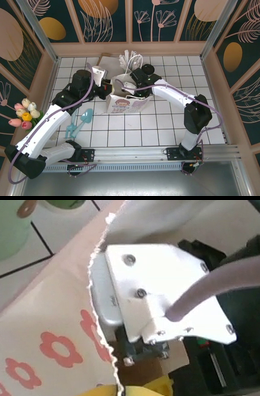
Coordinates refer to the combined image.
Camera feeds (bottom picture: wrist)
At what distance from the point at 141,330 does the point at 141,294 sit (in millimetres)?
18

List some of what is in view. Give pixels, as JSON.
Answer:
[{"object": "white paper bag", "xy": [10, 354]}]

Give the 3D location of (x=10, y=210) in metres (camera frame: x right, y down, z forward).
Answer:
(-0.115, -0.084, 0.337)

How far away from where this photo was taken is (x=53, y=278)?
0.10 meters

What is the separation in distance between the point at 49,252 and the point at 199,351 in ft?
0.94

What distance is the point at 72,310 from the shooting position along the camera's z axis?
0.10m

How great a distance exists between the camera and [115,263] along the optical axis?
0.17m

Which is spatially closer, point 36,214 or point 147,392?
point 147,392

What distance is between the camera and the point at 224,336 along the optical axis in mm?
196

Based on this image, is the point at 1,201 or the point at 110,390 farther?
the point at 1,201

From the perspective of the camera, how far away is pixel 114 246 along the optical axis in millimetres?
180

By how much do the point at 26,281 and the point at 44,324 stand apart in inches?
12.39

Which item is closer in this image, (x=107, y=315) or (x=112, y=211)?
(x=112, y=211)

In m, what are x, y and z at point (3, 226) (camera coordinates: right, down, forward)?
(-0.128, -0.073, 0.355)

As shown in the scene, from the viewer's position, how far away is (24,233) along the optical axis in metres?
0.40

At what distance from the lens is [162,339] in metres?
0.17

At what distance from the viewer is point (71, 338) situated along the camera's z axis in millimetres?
110

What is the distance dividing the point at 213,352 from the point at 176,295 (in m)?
0.05
